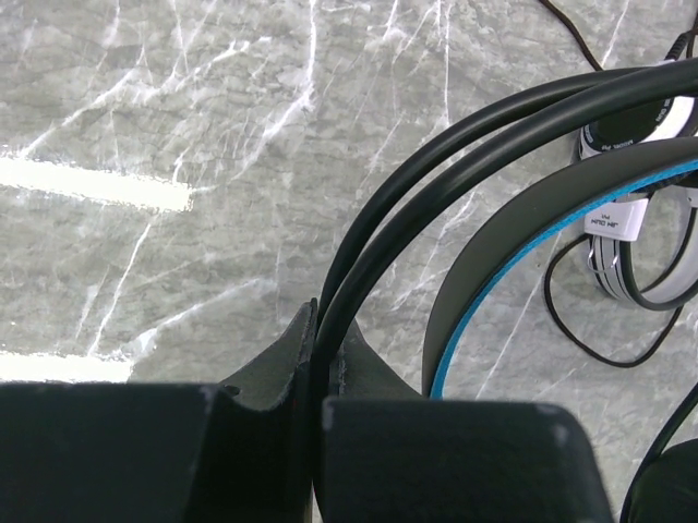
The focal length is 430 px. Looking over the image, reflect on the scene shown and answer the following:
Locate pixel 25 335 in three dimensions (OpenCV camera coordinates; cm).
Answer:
(-19.2, 4.2, 25.2)

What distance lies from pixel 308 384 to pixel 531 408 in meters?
0.06

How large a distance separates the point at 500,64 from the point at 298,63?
170 mm

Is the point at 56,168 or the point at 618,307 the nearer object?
the point at 56,168

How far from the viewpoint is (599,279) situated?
0.39 meters

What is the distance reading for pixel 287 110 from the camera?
0.965ft

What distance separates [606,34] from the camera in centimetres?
38.4

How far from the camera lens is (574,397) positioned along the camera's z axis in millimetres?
400

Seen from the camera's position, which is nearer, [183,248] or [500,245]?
[500,245]

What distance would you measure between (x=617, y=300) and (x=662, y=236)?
0.278 ft

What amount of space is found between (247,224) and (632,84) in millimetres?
242

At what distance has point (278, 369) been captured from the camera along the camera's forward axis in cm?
8.8

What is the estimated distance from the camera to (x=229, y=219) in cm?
28.6

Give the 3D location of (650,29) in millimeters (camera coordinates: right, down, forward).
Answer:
(287, -222, 400)

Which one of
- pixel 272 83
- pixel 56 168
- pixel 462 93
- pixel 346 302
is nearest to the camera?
pixel 346 302

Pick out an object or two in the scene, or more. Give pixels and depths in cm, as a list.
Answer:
- blue-banded headset [496, 267]: 10.6 cm
- white headset [638, 218]: 32.8 cm
- table [164, 120]: 26.9 cm

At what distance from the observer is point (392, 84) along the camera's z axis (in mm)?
318

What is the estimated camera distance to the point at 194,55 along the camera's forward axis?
272 mm
